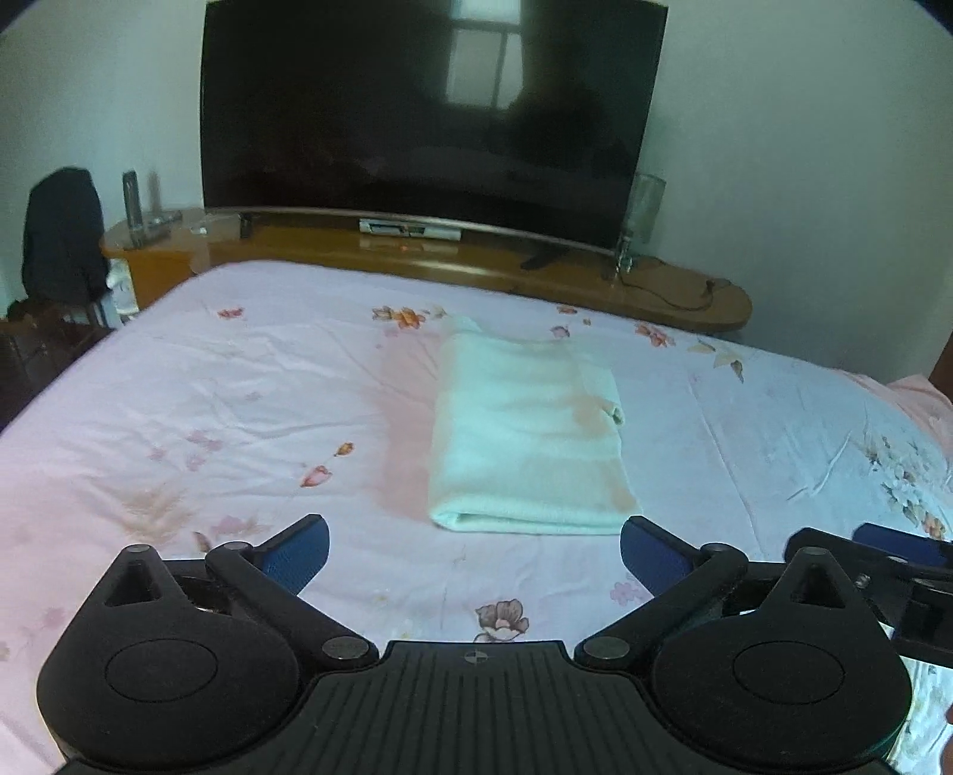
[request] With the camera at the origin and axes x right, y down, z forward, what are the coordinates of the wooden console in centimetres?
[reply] (-0.3, -35.6, 103.7)
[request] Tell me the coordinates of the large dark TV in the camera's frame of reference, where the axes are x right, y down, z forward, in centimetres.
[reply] (-11.7, -69.5, 90.0)
